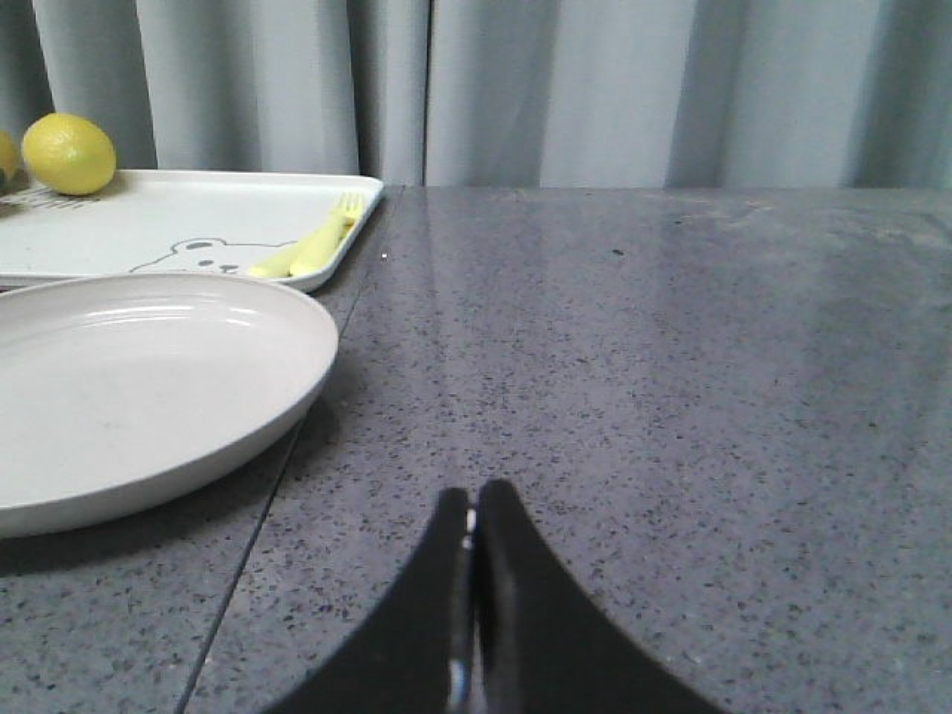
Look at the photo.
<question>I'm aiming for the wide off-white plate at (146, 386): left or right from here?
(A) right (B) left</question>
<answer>(B) left</answer>
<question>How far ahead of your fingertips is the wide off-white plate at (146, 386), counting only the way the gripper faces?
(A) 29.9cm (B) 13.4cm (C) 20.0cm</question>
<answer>(C) 20.0cm</answer>
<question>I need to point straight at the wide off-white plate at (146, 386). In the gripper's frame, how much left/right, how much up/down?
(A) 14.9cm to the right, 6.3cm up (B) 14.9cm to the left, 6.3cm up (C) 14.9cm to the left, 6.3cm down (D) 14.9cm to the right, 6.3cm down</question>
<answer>(C) 14.9cm to the left, 6.3cm down</answer>
